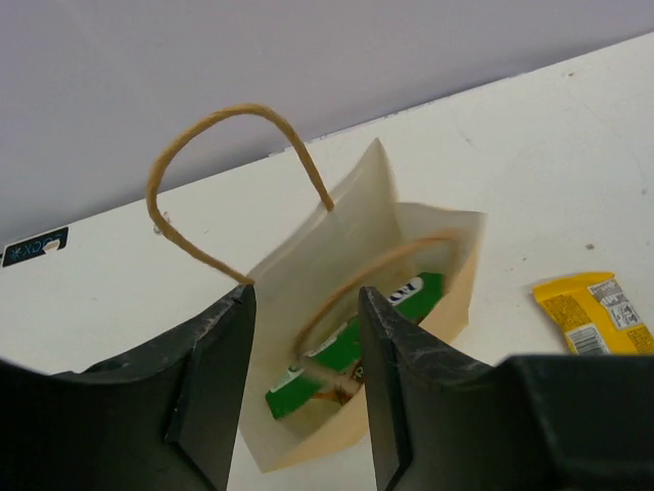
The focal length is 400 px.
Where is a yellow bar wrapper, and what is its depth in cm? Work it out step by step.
Position in the image: (589, 306)
Endpoints: (565, 337), (627, 298)
Size in the image = sqrt((627 - 565)**2 + (337 - 298)**2) = 73 px
Actual size ~ 5.7 cm
Depth = focal length * actual size / size in the image = 400 * 5.7 / 73 = 31.2 cm
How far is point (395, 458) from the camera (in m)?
0.076
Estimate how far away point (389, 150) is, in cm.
45.9
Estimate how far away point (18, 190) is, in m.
0.496
